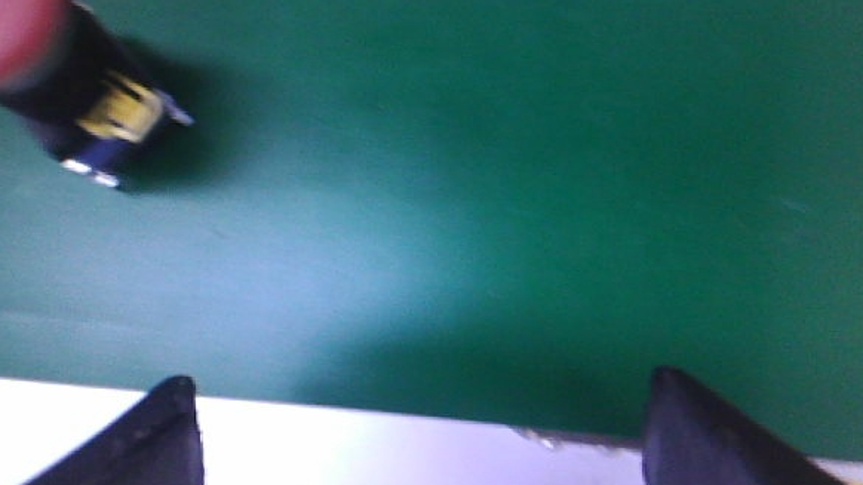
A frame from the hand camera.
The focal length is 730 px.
Q1. Should the end effector go left or right so it's aligned with the belt at (472, 157)? Answer in JSON.
A1. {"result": "right"}

Q2. How far is the belt at (472, 157) in front of your fingers, counting only the direction they point? Give it in centimeters. Answer in JSON.
A2. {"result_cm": 10.4}

